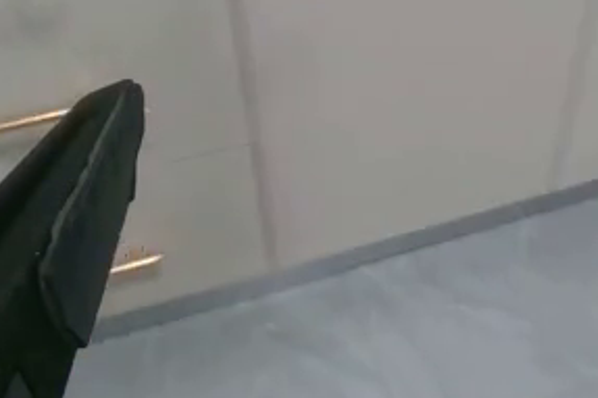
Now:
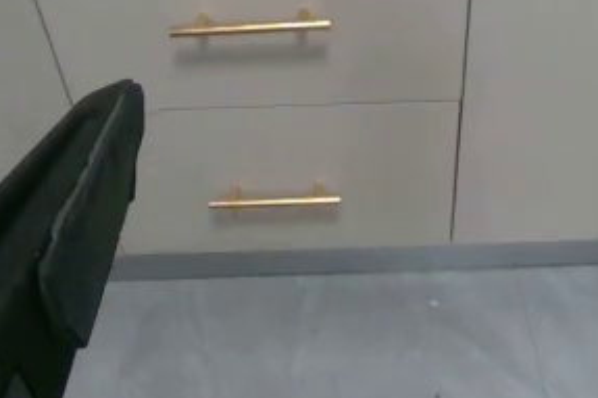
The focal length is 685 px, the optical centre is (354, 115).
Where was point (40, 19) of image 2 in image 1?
out of view
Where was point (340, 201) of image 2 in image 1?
[161, 257]
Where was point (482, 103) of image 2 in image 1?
[276, 139]
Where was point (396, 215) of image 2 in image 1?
[218, 255]
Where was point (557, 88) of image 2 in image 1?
[341, 112]
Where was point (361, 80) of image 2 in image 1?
[154, 142]
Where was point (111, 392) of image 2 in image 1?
out of view
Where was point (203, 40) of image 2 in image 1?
out of view
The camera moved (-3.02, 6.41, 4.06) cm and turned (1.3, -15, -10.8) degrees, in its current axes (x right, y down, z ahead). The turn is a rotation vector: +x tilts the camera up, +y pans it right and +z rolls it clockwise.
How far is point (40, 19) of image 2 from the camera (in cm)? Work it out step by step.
In image 1: out of view, so can't triangulate
Depth by eye ≈ 67.2 cm
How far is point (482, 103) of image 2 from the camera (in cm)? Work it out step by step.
In image 1: (276, 139)
Lens distortion: small
Corrected for the turn = (276, 139) rotated by (-1.3, 15, 10.8) degrees = (451, 157)
Parallax in y = 157 - 103 = 54 px
Pixels from centre = 157 - 115 = 42 px
Depth = (focal length × move down - pixels from centre × move ahead) / parallax = (685 × 6.41 - 42 × 4.06) / 54 = (4390.85 - 170.52) / 54 = 4220.33 / 54 = 78.2 cm
